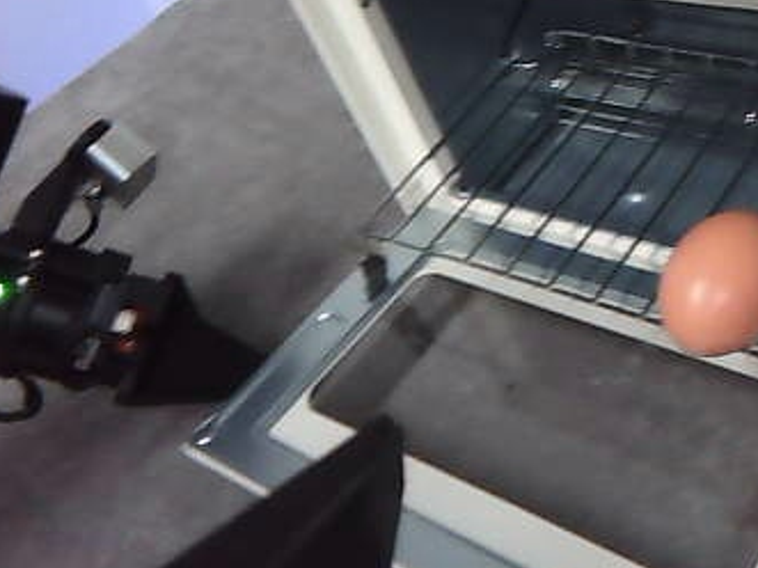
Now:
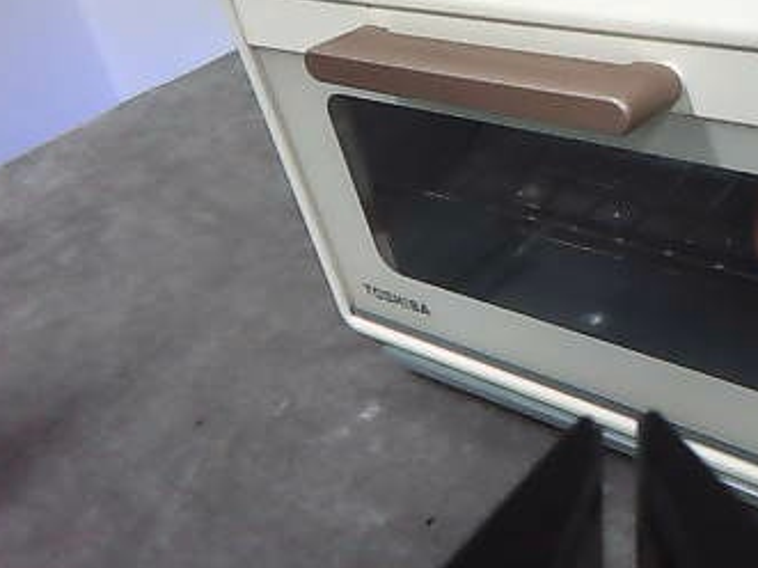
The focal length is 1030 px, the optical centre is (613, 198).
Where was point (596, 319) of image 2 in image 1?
[636, 199]
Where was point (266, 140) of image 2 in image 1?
[303, 42]
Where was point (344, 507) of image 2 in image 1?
[438, 382]
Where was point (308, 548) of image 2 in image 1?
[414, 419]
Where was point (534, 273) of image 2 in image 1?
[574, 160]
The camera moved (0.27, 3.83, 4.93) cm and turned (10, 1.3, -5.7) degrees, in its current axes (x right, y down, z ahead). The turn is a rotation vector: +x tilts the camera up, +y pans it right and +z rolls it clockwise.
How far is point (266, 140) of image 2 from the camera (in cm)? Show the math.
Same point in image 1: (303, 42)
Lens distortion: small
Without the rotation = (303, 42) rotated by (-10, -1.3, 5.7) degrees = (290, 191)
Shift in y = 191 - 140 = 51 px
Pixels from centre = 191 - 198 = -7 px
Depth = (focal length * move down - pixels from centre * move ahead) / shift = (1030 * 3.83 - (-7) * 4.93) / 51 = (3944.9 - (-34.51)) / 51 = 3979.41 / 51 = 78.0 cm
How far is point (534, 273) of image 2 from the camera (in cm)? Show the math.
Same point in image 1: (574, 160)
Lens distortion: small
Without the rotation = (574, 160) rotated by (-10, -1.3, 5.7) degrees = (545, 336)
Shift in y = 336 - 273 = 63 px
Pixels from centre = 336 - 198 = 138 px
Depth = (focal length * move down - pixels from centre * move ahead) / shift = (1030 * 3.83 - 138 * 4.93) / 63 = (3944.9 - 680.34) / 63 = 3264.56 / 63 = 51.8 cm
